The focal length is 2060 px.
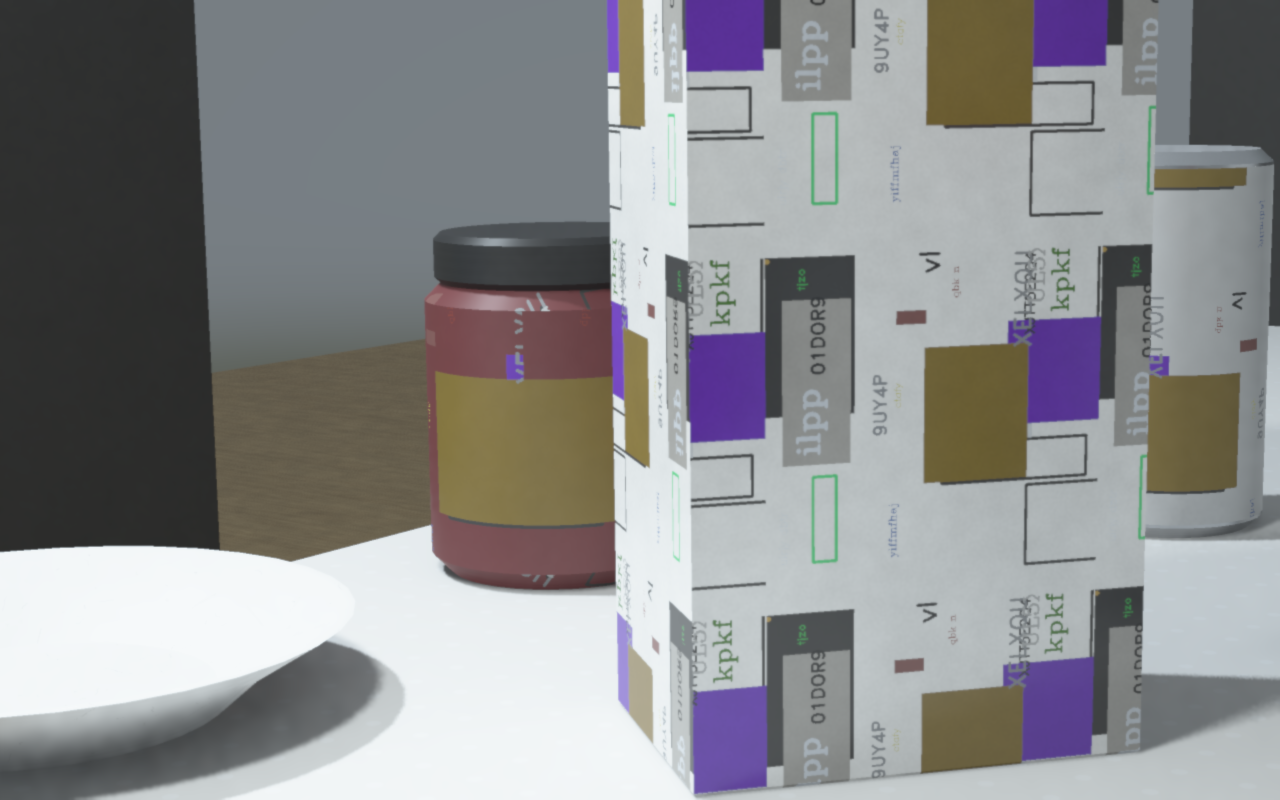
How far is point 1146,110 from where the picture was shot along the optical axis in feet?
1.406

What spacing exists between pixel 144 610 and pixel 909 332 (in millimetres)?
233

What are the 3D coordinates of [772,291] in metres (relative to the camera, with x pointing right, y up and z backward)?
(0.027, 0.022, -0.415)

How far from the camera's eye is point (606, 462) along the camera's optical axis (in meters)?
0.592

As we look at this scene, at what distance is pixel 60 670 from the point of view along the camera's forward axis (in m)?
0.512

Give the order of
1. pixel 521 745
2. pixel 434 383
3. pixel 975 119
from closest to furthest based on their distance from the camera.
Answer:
pixel 975 119
pixel 521 745
pixel 434 383

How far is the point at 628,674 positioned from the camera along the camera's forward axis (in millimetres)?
479

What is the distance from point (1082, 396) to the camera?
43.5cm

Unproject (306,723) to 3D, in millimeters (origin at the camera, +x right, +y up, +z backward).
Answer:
(-78, -75, -480)

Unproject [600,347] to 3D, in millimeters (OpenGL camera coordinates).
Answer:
(-11, 15, -587)

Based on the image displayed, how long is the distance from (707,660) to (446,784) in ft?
0.208

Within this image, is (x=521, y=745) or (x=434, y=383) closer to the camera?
(x=521, y=745)

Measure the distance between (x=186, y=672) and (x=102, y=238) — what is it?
1234mm

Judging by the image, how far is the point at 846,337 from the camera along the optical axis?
42.0cm

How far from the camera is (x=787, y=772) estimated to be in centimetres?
43.1

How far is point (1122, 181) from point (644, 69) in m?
0.103

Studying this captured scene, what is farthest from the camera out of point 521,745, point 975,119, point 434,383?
point 434,383

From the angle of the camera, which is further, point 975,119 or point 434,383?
point 434,383

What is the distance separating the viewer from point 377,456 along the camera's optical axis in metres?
4.669

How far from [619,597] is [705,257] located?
0.107m

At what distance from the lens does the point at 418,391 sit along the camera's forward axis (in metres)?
5.619

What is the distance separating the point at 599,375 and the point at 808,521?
173 millimetres

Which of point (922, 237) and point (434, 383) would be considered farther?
point (434, 383)
